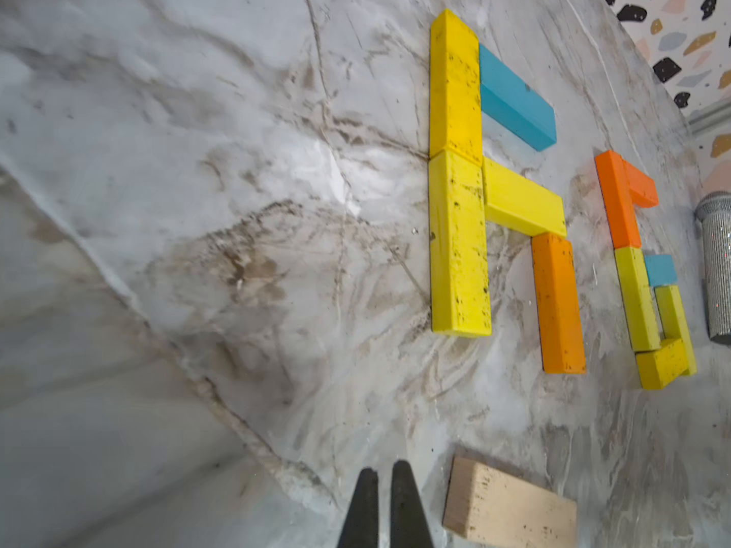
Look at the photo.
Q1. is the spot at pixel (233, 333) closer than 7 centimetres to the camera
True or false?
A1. False

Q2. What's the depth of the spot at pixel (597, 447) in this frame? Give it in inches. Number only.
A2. 9.2

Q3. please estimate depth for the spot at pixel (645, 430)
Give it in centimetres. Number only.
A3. 28.6

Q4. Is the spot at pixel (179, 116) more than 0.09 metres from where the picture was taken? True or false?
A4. True

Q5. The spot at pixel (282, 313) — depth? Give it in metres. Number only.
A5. 0.127

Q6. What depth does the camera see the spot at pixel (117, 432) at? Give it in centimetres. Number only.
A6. 9.4

